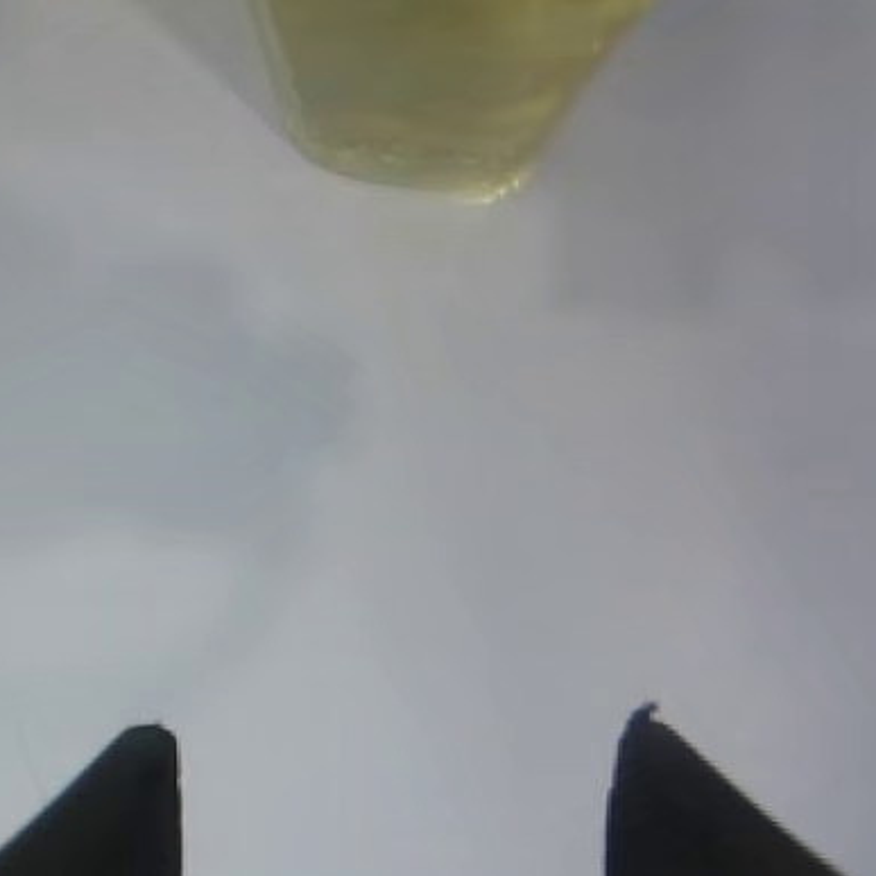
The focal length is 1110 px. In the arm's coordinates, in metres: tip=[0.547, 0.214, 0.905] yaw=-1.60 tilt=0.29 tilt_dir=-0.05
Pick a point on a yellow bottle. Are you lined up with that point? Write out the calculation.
Yellow bottle: pixel (442, 96)
Where the gripper would land: (383, 596)
Offset right in the image ≈ 0.008 m
Offset up in the image ≈ 0.092 m
Image right, in the arm's axes = (cos(yaw), sin(yaw)) = (cos(-1.60), sin(-1.60)) = (-0.029, -1.000)
Image up, in the arm's axes = (-sin(yaw), cos(yaw)) = (1.000, -0.029)
Move = offset right × image right + offset up × image up = 0.008 × (-0.029, -1.000) + 0.092 × (1.000, -0.029) = (0.092, -0.011) m
Target = tip + move = (0.547, 0.214) + (0.092, -0.011) = (0.639, 0.203) m
Distance to move = √(0.092² + (-0.011)²) = 0.093 m
Lined up (within 0.02 m)? 0.093 ≥ 0.02, so no
